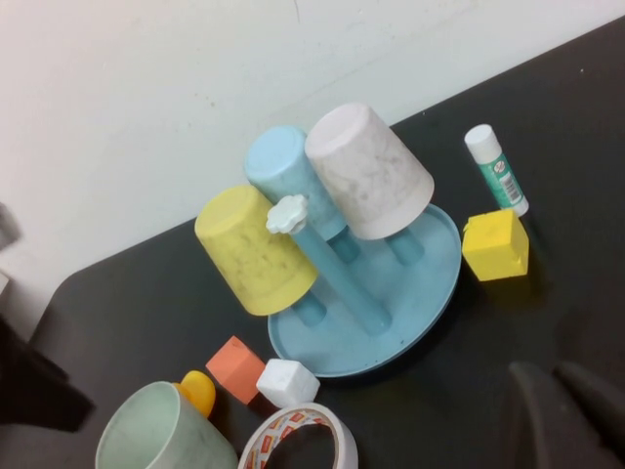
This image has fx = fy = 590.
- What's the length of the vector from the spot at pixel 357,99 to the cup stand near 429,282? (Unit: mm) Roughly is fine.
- 255 mm
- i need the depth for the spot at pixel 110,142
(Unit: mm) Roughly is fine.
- 694 mm
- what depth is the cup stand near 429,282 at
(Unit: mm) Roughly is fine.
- 377 mm
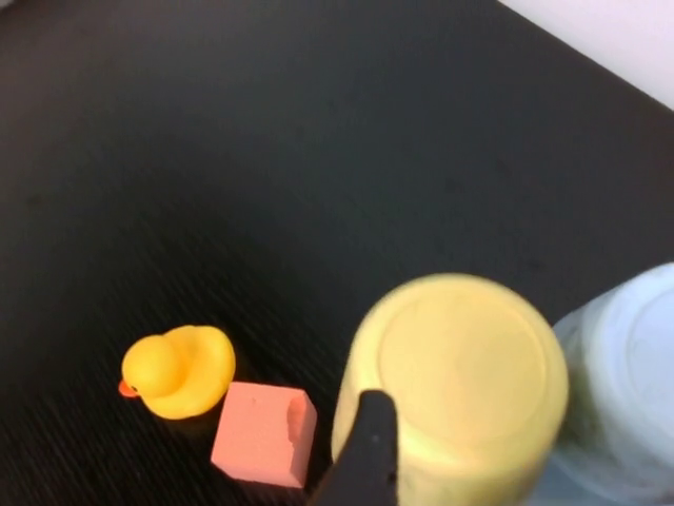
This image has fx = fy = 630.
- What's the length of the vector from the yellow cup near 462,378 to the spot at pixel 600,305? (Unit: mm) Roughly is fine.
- 50 mm
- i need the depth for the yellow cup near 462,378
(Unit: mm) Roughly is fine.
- 180 mm
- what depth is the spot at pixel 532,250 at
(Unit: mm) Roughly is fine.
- 343 mm
